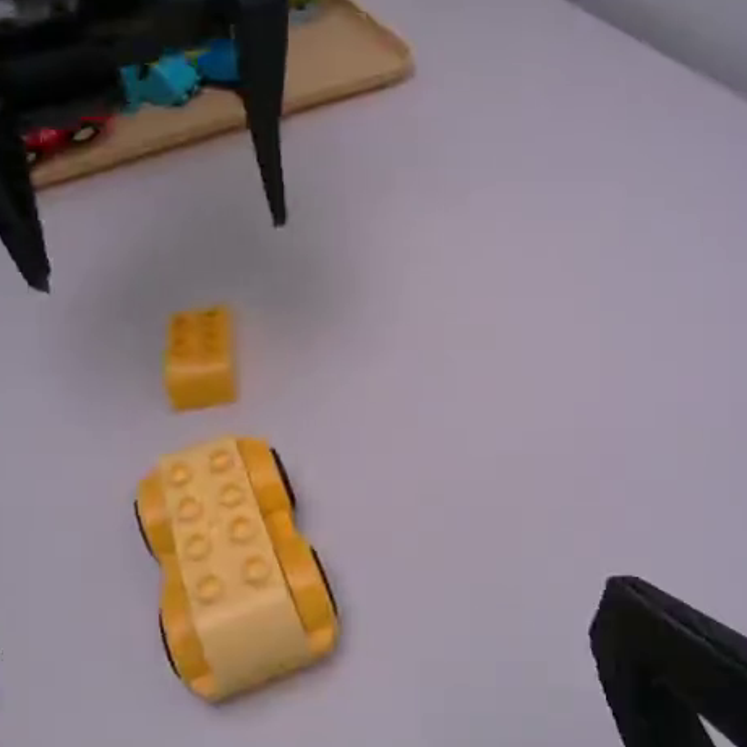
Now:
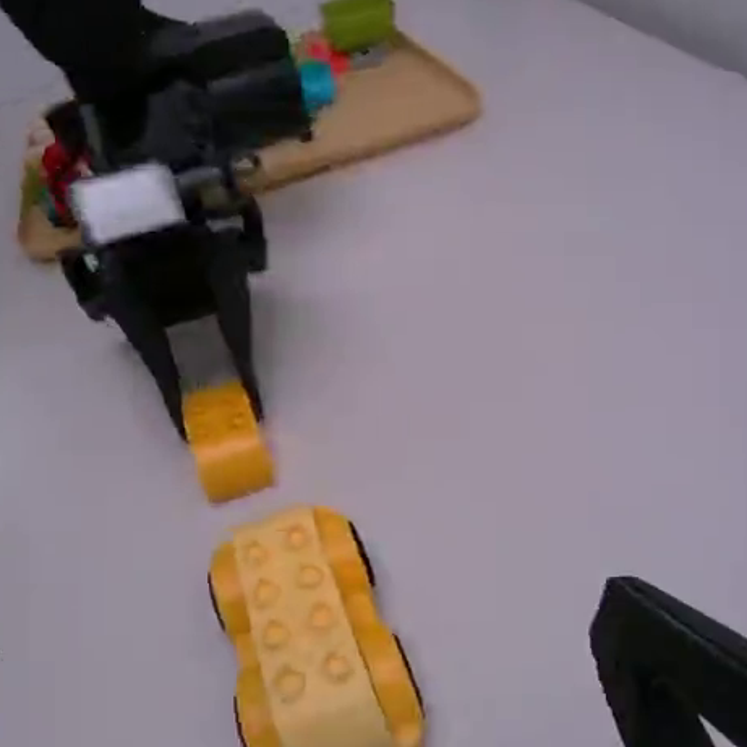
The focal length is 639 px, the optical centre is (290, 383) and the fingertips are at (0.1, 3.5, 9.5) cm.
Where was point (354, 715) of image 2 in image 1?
[270, 615]
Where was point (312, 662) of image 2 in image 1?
[232, 569]
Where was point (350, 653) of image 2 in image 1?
[269, 562]
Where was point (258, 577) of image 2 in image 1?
[182, 495]
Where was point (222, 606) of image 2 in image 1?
[148, 528]
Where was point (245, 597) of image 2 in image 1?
[169, 514]
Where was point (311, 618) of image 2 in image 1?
[232, 530]
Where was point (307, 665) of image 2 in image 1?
[227, 571]
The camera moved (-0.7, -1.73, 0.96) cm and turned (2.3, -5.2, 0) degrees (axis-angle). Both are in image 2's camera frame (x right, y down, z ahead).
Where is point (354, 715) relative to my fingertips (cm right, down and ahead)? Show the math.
Match in image 1: (270, 615)
Lens distortion: small
With the camera's turn undone = (270, 615) rotated by (-2.3, 5.2, 0) degrees = (328, 645)
Parallax in y = 645 - 715 = -70 px
Pixels from centre = 645 - 383 = 262 px
Depth = (focal length · move down - pixels from centre · move ahead) / parallax = (639 · (-1.73) - 262 · 0.96) / (-70) = (-1105.47 - 251.52) / (-70) = -1356.99 / (-70) = 19.4 cm
Right of the camera = (x - centre x) · depth / focal length = (354 - 290) · 19.4 / 639 = 1.9 cm
Down from the camera = (y - centre y) · depth / focal length = (715 - 383) · 19.4 / 639 = 10.1 cm
From the fingertips = (right, down, depth) - fingertips = (1.9, 10.1, 19.4) - (0.1, 3.5, 9.5) = (1.8, 6.6, 9.9) cm
Between the fingers? no
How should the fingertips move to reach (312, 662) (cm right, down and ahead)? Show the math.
Match in image 1: (232, 569)
Lens distortion: small
With the camera's turn undone = (232, 569) rotated by (-2.3, 5.2, 0) degrees = (290, 596)
Parallax in y = 596 - 662 = -66 px
Pixels from centre = 596 - 383 = 213 px
Depth = (focal length · move down - pixels from centre · move ahead) / parallax = (639 · (-1.73) - 213 · 0.96) / (-66) = (-1105.47 - 204.48) / (-66) = -1309.95 / (-66) = 19.8 cm
Right of the camera = (x - centre x) · depth / focal length = (312 - 290) · 19.8 / 639 = 0.7 cm
Down from the camera = (y - centre y) · depth / focal length = (662 - 383) · 19.8 / 639 = 8.6 cm
From the fingertips = (right, down, depth) - fingertips = (0.7, 8.6, 19.8) - (0.1, 3.5, 9.5) = (0.6, 5.1, 10.3) cm
Between the fingers? no
